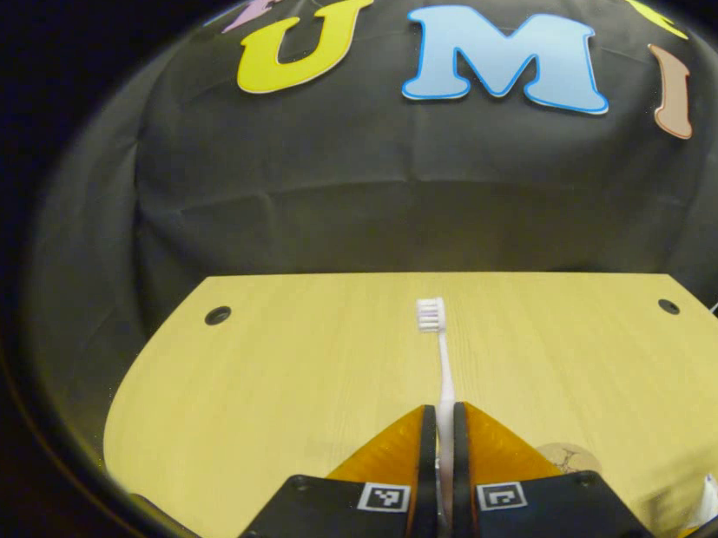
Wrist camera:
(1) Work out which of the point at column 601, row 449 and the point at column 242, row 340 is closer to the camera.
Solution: the point at column 601, row 449
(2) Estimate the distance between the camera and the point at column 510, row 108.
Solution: 39.6 cm
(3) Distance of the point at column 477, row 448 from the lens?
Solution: 8.3 cm
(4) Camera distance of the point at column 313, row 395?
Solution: 30.7 cm
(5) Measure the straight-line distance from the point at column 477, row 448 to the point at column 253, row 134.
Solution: 70.1 cm
